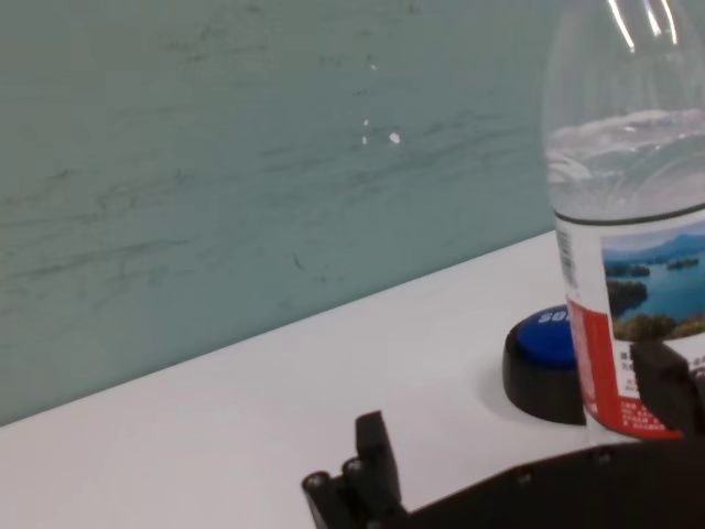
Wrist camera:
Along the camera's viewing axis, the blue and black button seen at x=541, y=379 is 13.3 inches out.
